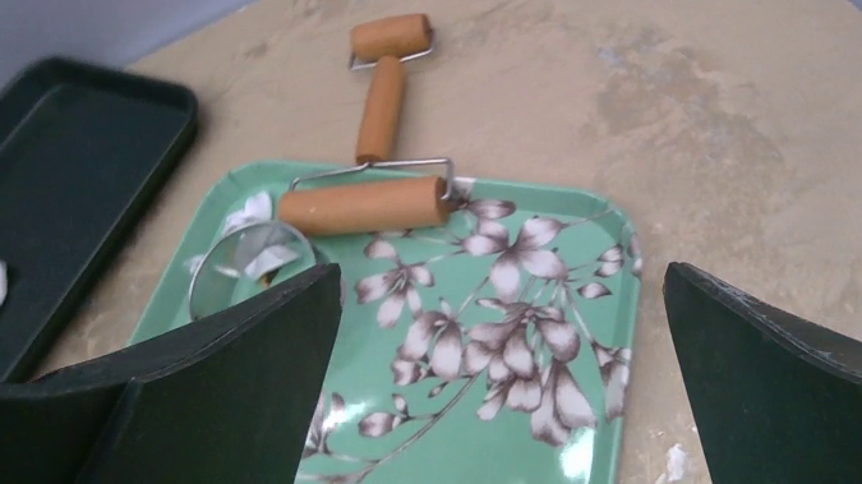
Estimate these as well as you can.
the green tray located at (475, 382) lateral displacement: left by 15 millimeters
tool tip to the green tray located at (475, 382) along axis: 46 millimeters
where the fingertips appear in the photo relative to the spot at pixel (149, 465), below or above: above
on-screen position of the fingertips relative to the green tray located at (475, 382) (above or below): above
